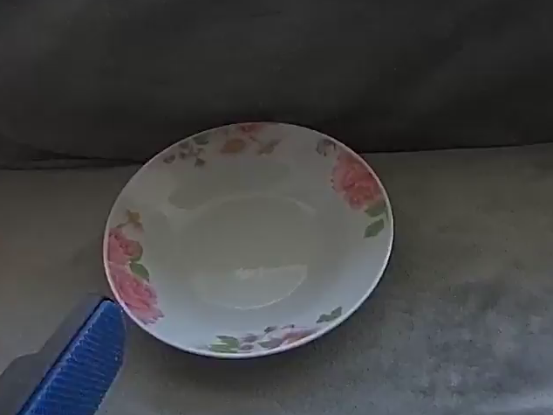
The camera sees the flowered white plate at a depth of 13.5 in.
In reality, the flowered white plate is 7.0 in wide.
